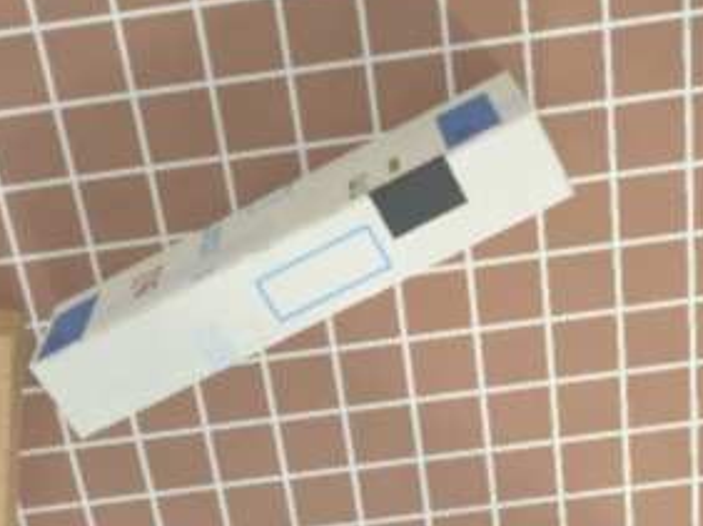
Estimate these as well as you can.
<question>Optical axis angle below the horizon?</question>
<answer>66 deg</answer>
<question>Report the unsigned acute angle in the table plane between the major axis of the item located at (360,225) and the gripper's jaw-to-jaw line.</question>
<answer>29 deg</answer>
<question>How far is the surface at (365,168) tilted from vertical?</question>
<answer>0 deg</answer>
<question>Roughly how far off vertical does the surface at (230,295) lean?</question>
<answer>90 deg</answer>
